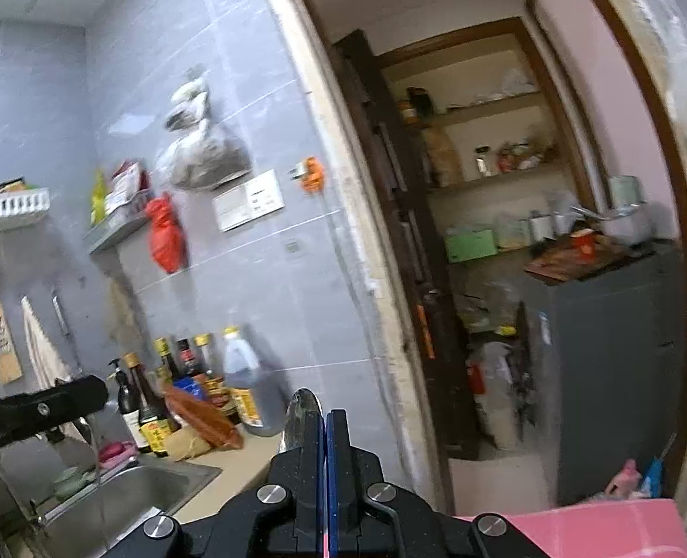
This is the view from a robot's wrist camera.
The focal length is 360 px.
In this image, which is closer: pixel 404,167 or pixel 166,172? From the camera's viewpoint, the closer of pixel 404,167 and pixel 166,172 is pixel 166,172.
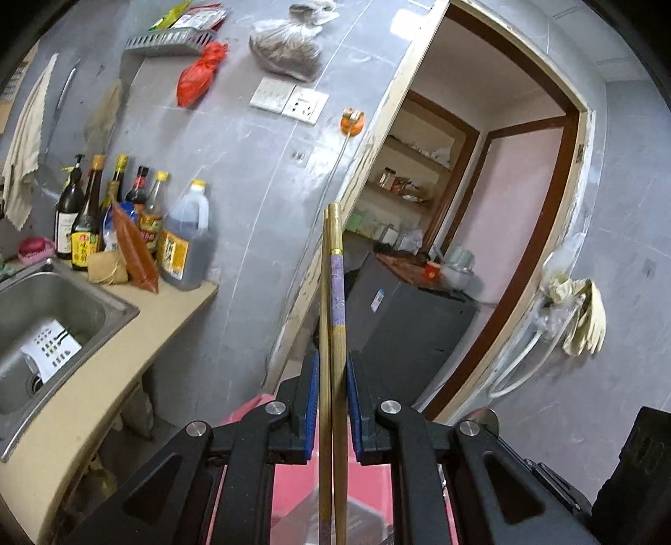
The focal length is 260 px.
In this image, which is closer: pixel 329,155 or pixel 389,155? From the camera's viewpoint, the closer of pixel 329,155 and pixel 389,155 is pixel 329,155.
